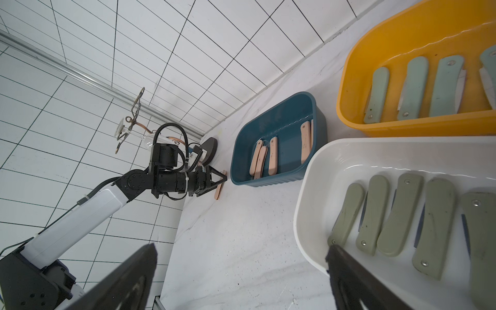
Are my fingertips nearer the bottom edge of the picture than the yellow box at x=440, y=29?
Yes.

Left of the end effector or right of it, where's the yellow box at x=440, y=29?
Right.

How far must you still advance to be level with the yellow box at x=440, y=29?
0.220 m.

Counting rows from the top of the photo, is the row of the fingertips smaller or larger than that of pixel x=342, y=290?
Smaller.

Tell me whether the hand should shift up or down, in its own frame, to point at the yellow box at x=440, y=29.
Up.

